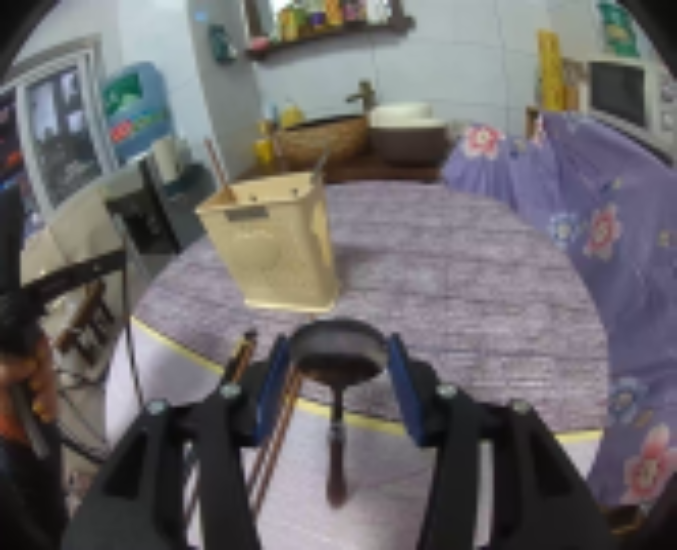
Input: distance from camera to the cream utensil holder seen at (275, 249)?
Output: 0.265 m.
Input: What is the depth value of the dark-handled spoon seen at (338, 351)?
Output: 0.110 m.
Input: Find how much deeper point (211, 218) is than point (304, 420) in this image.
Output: 0.046 m.
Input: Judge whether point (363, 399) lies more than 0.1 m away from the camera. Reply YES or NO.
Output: YES.
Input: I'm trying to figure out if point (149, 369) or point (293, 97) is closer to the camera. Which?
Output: Point (149, 369).
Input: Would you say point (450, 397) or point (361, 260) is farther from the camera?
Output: Point (361, 260).
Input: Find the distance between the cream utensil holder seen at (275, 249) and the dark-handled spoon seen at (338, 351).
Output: 0.178 m.
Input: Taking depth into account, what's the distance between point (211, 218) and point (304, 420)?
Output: 0.229 m.
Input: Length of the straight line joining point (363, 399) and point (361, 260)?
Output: 0.211 m.
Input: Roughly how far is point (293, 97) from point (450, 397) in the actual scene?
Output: 1.312 m.
